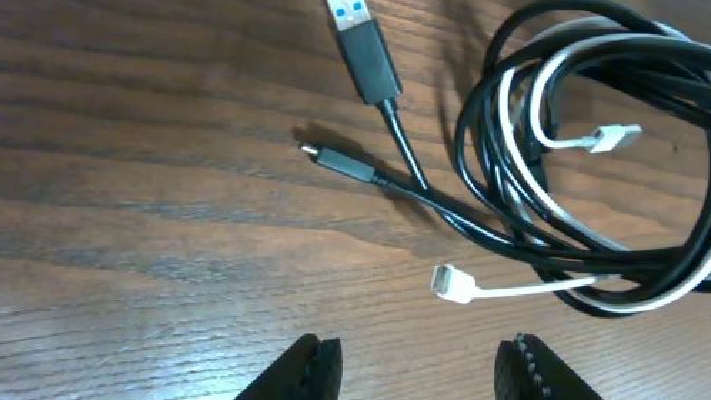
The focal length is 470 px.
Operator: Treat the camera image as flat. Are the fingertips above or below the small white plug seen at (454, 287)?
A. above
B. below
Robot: B
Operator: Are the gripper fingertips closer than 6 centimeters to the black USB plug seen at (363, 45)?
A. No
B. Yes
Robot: A
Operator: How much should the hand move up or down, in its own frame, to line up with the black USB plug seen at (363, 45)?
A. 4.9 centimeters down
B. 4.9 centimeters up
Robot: B
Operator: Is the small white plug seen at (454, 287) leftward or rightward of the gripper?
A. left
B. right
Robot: B
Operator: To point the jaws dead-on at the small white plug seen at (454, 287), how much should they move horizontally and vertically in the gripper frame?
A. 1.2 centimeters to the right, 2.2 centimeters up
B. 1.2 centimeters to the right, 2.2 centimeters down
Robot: B
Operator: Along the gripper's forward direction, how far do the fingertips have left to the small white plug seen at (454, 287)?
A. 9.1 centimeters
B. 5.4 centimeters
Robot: B
